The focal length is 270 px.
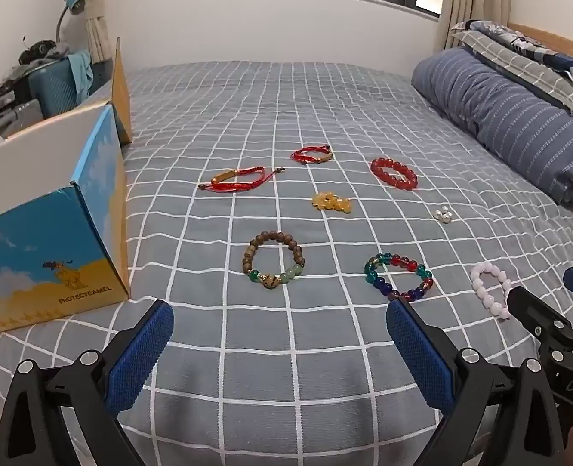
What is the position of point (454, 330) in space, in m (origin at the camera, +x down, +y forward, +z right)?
(0.083, 0.181, 0.144)

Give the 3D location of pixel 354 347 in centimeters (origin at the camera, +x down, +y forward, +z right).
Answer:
(8.1, 17.1, 4.9)

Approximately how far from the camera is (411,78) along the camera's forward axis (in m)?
0.95

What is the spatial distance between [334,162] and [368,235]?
0.546 ft

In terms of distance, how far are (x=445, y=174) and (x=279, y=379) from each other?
1.384ft

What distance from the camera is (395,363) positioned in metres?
0.16

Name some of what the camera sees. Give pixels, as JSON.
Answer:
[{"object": "blue printed cardboard box", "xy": [35, 250]}, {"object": "brown wooden-looking bead bracelet", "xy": [274, 258]}]

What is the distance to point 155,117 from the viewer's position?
599 millimetres

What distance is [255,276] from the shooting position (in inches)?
8.51

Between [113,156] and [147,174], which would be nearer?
[113,156]

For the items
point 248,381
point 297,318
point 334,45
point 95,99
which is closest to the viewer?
point 248,381

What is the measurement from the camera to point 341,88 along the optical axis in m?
0.86

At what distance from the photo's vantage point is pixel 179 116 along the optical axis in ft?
1.91

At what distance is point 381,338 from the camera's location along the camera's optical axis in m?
0.18

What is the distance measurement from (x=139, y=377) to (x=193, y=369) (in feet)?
0.31

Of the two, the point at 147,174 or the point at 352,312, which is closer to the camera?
the point at 352,312

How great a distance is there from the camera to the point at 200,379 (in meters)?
0.15

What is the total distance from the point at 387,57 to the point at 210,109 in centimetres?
95.4
